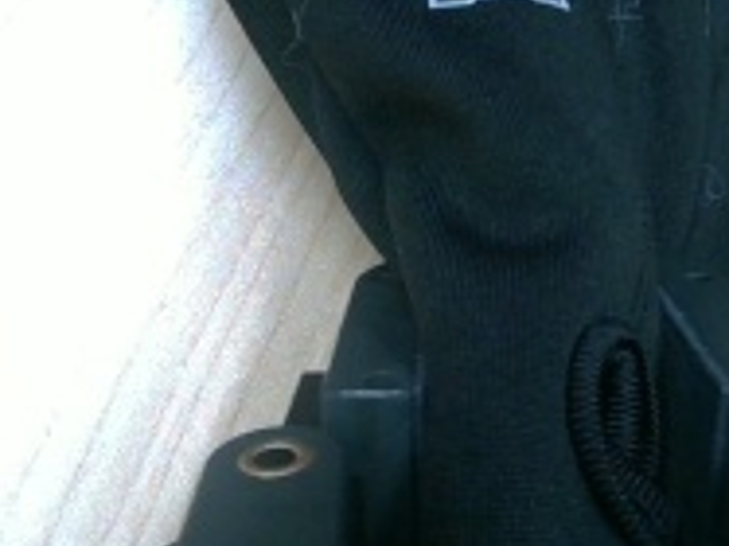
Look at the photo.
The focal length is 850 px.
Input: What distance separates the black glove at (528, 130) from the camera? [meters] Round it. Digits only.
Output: 0.09
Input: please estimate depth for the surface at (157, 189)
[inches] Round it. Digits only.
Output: 5
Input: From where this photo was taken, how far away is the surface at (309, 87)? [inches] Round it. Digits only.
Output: 4
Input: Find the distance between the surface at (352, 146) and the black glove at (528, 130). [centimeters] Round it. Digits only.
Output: 2
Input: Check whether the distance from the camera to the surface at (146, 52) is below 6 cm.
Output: No
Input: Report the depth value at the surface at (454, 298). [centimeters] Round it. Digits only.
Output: 9
